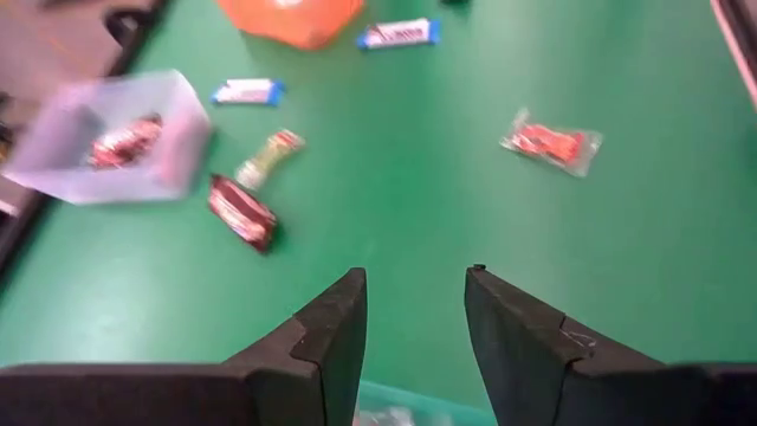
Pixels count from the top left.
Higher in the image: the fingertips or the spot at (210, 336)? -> In the image, the fingertips appear higher than the spot at (210, 336).
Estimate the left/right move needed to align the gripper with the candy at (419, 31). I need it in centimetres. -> 3.1 centimetres right.
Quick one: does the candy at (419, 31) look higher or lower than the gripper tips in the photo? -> In the photo, the candy at (419, 31) appears higher than the gripper tips.
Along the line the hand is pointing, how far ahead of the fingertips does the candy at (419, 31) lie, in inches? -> About 15.1 inches, forward only.
